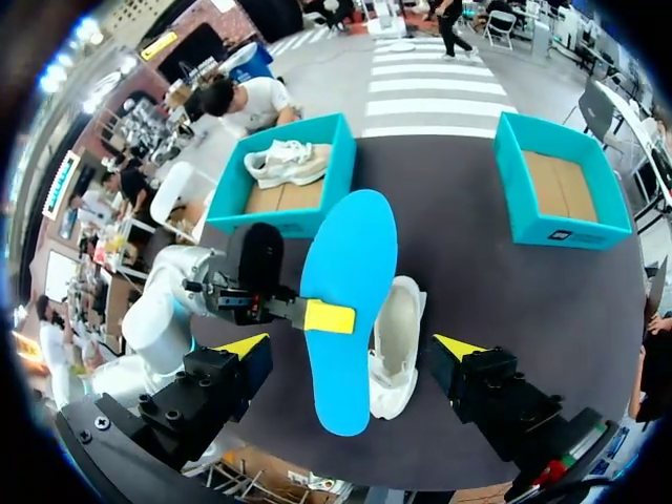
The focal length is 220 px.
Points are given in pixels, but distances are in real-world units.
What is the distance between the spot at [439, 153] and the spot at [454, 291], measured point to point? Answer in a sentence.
The Euclidean distance from the spot at [439, 153] to the spot at [454, 291] measures 36.8 centimetres.
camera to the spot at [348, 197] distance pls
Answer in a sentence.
The camera is separated from the spot at [348, 197] by 22.5 centimetres.
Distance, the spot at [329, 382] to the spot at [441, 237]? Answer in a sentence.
The segment joining the spot at [329, 382] and the spot at [441, 237] has a length of 39.2 centimetres.
